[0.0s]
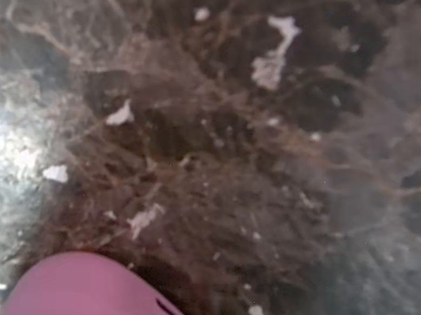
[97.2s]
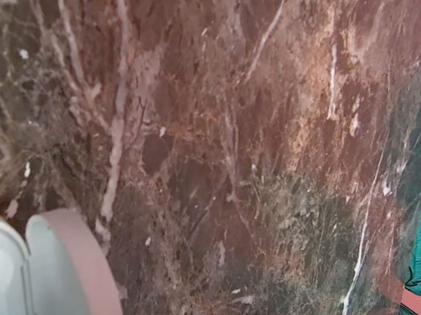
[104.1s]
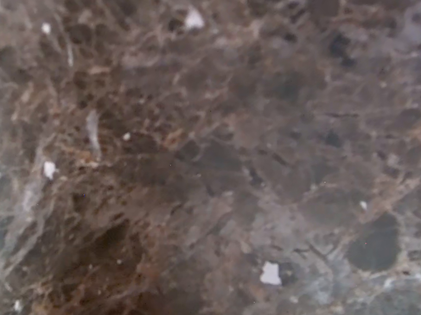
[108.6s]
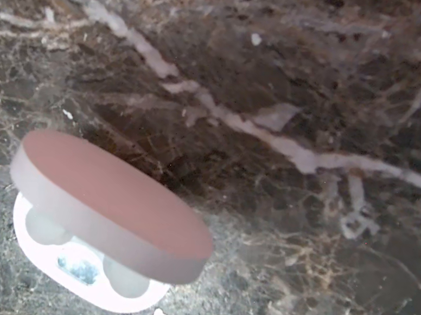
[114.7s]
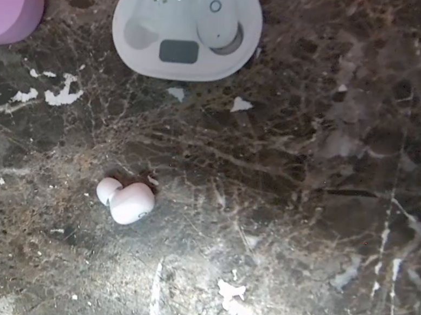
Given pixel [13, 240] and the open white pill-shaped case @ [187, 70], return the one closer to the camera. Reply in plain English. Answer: The open white pill-shaped case @ [187, 70] is closer.
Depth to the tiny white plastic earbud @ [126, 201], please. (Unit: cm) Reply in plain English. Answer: I'd say 16.2 cm.
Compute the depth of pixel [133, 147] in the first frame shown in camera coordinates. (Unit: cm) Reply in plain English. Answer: It's about 7.8 cm away.
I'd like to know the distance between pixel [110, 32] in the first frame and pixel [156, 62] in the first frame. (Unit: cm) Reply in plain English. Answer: Close to 1.0 cm.
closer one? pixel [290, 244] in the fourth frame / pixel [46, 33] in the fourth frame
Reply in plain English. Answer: Going with pixel [46, 33] in the fourth frame.
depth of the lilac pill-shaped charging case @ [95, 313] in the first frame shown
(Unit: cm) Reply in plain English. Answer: It's roughly 7.1 cm from the lens.
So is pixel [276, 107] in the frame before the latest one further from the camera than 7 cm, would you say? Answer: Yes.
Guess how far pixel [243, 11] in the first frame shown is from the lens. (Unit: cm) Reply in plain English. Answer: 6.9 cm.
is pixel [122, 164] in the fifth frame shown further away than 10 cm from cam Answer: Yes.
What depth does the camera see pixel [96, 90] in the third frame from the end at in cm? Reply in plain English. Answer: Its depth is about 7.7 cm.
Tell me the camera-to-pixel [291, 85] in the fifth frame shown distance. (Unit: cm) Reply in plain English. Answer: 16.8 cm, roughly.
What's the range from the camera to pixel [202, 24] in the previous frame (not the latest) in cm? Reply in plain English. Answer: Somewhere near 12.3 cm.
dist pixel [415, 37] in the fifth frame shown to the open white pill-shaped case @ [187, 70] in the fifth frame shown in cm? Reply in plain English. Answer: Around 8.5 cm.
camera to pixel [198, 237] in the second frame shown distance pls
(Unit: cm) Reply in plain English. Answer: The camera is 18.6 cm from pixel [198, 237] in the second frame shown.
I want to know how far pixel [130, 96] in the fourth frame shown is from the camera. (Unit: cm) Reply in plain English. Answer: Pixel [130, 96] in the fourth frame shown sits about 12.6 cm away.
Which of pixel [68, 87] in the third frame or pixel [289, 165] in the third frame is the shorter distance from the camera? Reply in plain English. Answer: Pixel [68, 87] in the third frame is in front.
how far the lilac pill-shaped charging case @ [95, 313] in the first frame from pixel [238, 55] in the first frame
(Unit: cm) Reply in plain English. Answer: That's roughly 5.5 cm.
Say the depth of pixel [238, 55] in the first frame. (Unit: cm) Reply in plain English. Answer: I'd estimate 7.2 cm.
